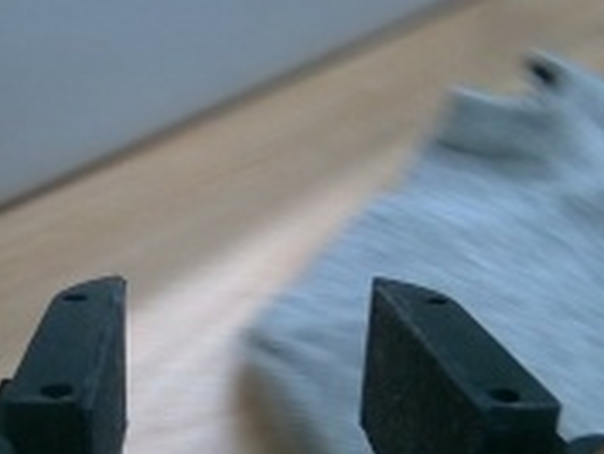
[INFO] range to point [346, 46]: 9.9 inches
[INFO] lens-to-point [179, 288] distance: 6.7 inches
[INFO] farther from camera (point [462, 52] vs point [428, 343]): Point [462, 52]
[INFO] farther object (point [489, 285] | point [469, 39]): Point [469, 39]
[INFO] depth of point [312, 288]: 6.6 inches
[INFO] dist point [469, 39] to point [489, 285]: 5.4 inches
